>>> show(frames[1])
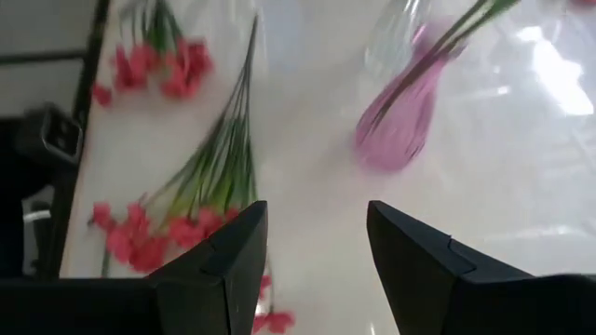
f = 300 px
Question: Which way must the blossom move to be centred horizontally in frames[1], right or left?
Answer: Right

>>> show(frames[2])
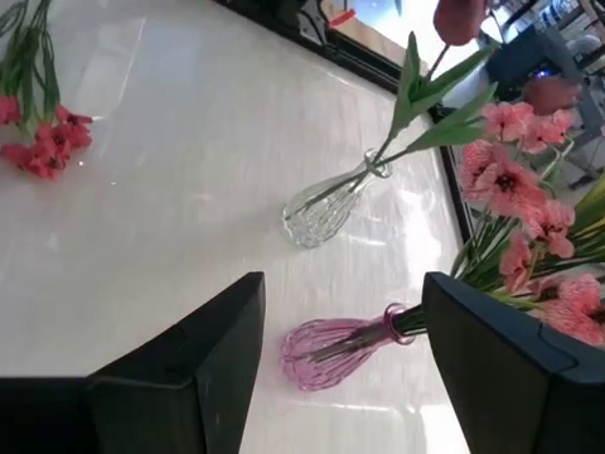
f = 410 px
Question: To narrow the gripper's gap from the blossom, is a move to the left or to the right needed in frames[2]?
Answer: Right

